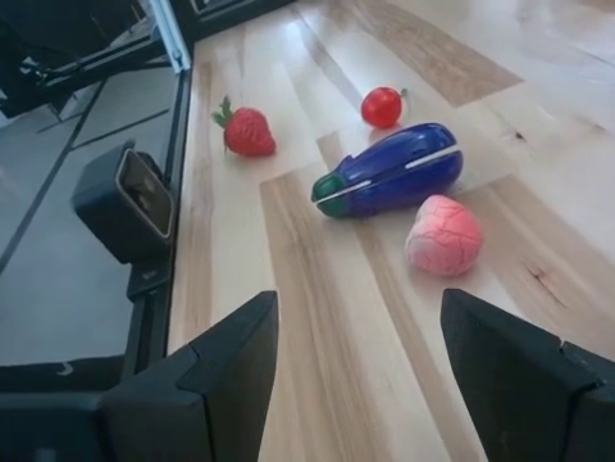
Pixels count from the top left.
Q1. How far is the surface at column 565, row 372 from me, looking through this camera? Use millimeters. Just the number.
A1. 61

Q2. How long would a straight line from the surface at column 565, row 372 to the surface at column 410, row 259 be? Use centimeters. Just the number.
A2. 10.9

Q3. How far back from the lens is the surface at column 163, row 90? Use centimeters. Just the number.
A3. 47.1

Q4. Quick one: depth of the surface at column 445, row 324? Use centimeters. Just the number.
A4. 10.3

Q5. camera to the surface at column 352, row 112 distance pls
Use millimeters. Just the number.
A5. 290

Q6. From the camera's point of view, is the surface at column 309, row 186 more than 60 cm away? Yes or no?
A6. No

